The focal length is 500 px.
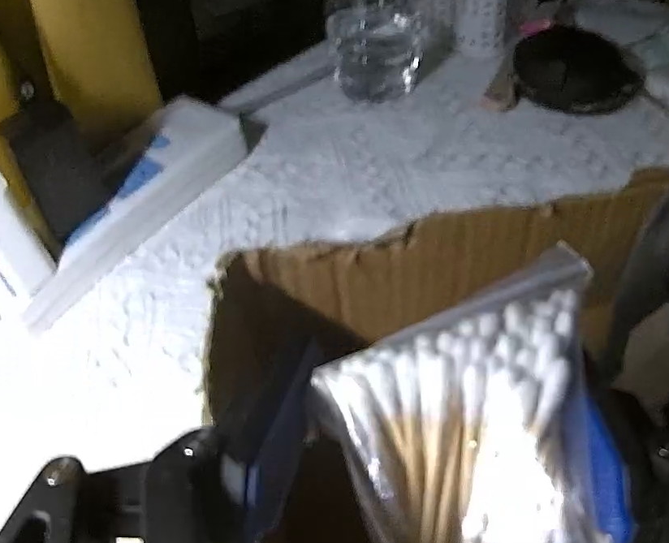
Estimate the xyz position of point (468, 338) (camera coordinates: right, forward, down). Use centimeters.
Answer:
(2.8, 10.2, 1.5)

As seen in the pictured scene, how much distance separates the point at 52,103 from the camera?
215 mm

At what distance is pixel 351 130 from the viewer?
0.327m

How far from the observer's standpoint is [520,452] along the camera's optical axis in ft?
0.299

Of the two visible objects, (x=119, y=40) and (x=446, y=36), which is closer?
(x=119, y=40)

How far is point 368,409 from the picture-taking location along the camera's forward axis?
0.100m

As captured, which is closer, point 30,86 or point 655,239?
point 655,239

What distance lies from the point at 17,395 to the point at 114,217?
111 millimetres

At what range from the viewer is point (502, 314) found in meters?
0.106

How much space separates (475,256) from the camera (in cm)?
17.9

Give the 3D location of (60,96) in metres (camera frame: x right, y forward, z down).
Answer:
(-0.165, 0.247, -0.094)

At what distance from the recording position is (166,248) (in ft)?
0.889

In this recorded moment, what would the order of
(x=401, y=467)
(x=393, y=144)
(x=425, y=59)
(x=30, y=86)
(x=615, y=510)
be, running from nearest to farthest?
(x=615, y=510) → (x=401, y=467) → (x=30, y=86) → (x=393, y=144) → (x=425, y=59)

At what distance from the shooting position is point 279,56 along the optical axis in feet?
1.334

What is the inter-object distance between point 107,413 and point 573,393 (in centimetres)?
19.7

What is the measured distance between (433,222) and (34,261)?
0.199 m

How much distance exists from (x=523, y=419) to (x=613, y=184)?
0.770 feet

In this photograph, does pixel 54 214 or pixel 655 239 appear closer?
pixel 655 239

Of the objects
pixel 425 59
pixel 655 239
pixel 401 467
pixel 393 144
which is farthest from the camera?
pixel 425 59

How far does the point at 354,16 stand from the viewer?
299 mm

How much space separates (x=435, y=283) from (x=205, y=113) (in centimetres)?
21.0

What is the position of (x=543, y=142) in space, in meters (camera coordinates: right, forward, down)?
(0.137, 0.299, -0.085)
